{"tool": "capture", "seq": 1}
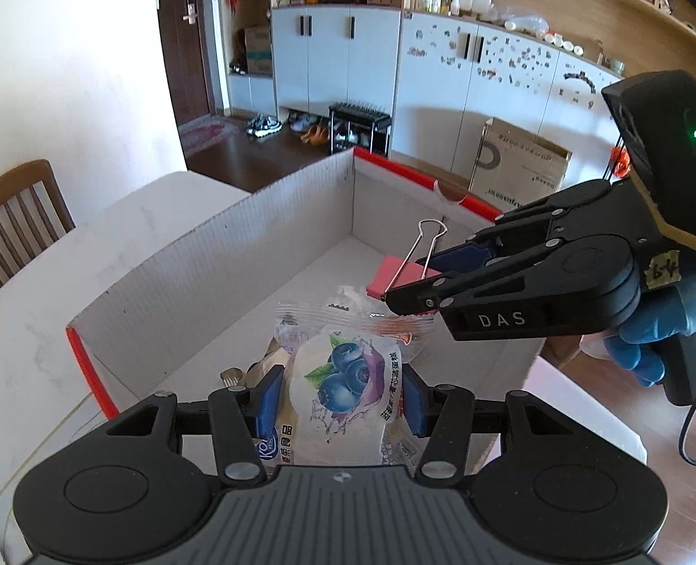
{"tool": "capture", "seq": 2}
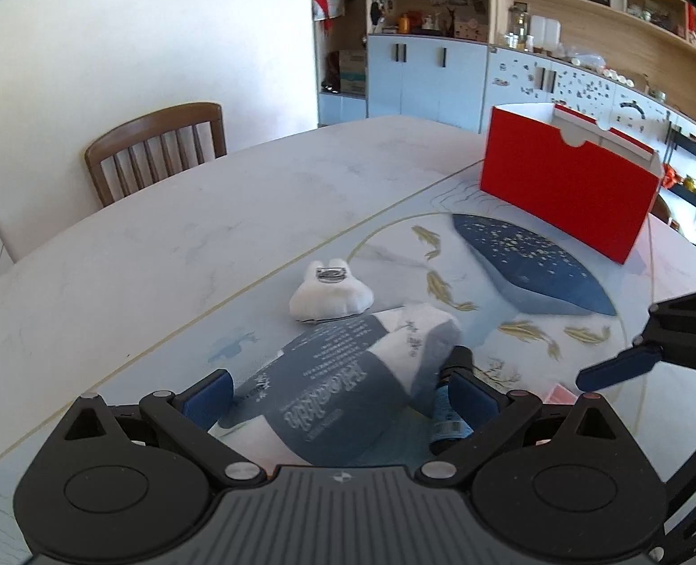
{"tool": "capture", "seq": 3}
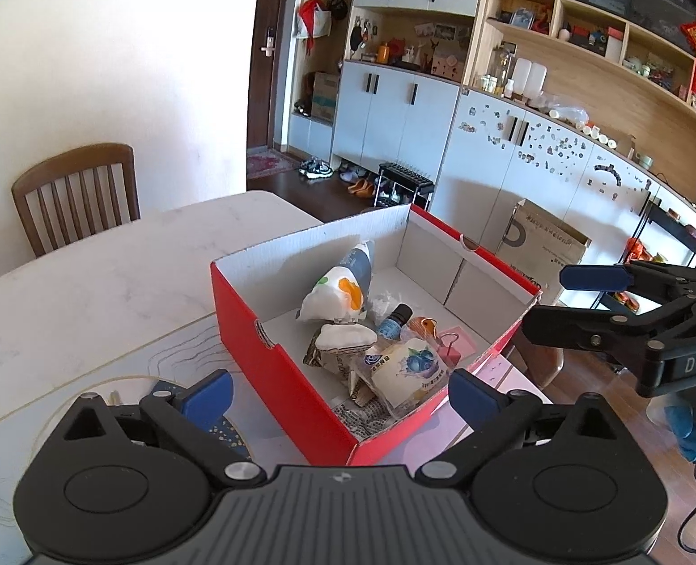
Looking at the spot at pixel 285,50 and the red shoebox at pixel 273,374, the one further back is the spot at pixel 285,50.
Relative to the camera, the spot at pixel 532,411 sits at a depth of 3.1in.
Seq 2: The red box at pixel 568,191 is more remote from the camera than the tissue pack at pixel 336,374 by 7.1in.
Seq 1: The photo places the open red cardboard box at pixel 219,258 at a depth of 9.4in.
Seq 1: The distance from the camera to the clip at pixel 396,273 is 8.5in.
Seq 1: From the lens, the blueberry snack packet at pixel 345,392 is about 4.7in away.
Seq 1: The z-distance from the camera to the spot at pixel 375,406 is 4.7in.
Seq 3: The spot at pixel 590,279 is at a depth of 7.2in.
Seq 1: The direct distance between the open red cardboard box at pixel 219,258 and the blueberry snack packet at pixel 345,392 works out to 6.4in.
